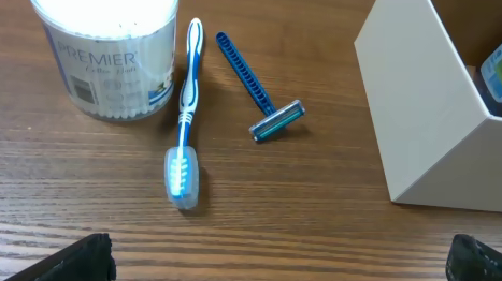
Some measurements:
Q1. Please say whether the blue razor lies to the right of the robot's hand.
A1. Nope

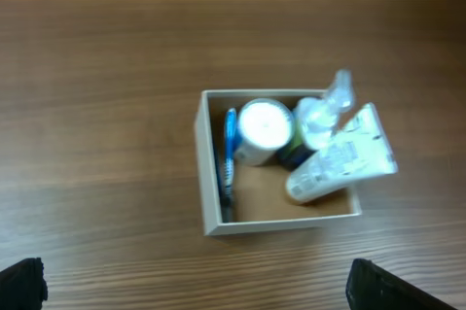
Q2. Please say whether the white tube lies to the right of the robot's hand.
A2. Yep

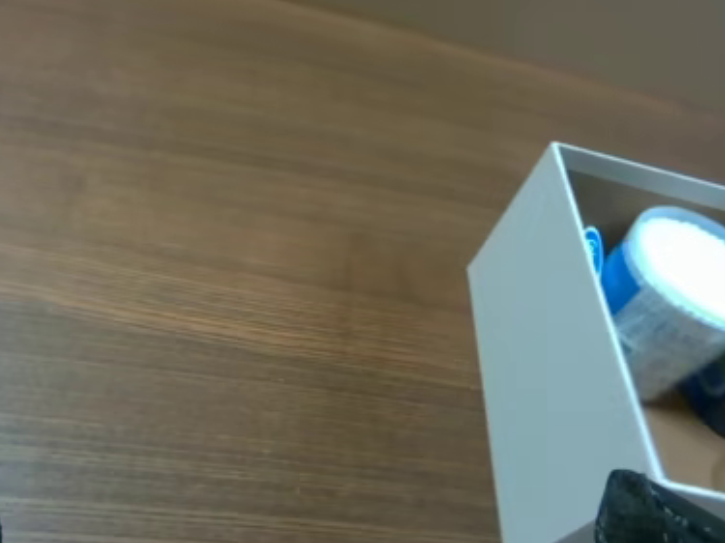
Q3. Please say whether the jar @ (696, 279) lies to the right of the robot's hand.
A3. Yep

